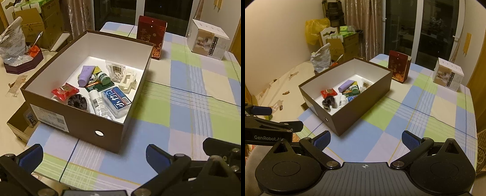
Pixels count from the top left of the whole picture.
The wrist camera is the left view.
* **d(the blue-labelled case at (116, 101), the red gift box at (152, 37)) (cm):** 31.7
* **range the dark scrunchie at (77, 102) to the lilac tube at (85, 74) (cm):** 12.8
* **farthest of the surface at (14, 52) and the red snack packet at (65, 92):** surface at (14, 52)
